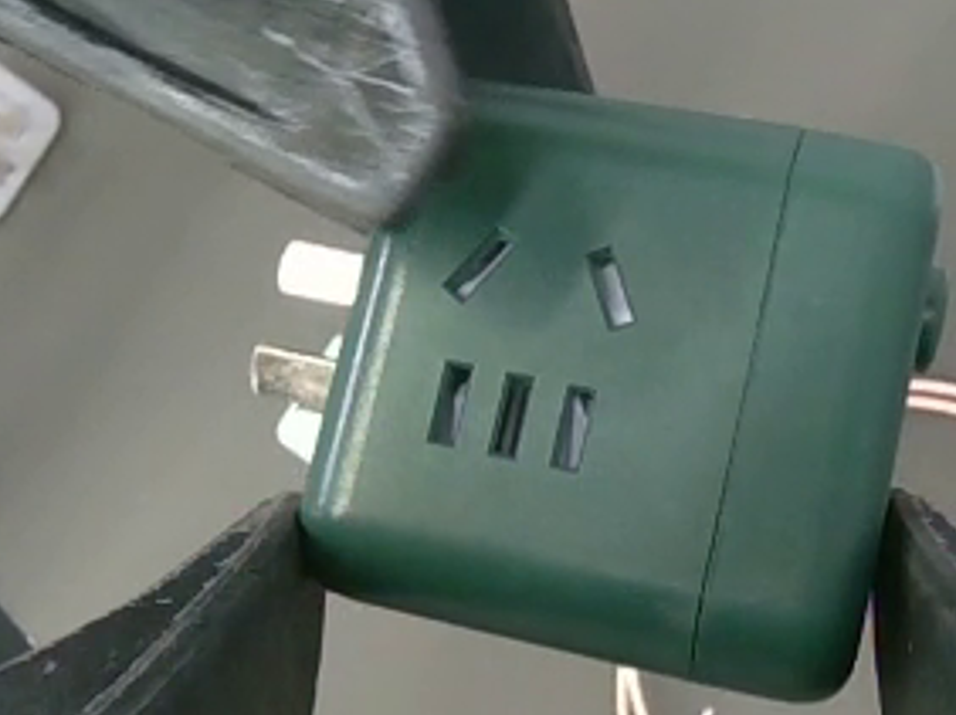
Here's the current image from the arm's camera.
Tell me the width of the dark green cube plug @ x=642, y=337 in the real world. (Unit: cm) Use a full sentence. To grasp the dark green cube plug @ x=642, y=337, the gripper must open about 5.5 centimeters.
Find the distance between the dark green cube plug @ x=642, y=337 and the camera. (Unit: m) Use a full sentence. The dark green cube plug @ x=642, y=337 lies at roughly 0.128 meters from the camera.
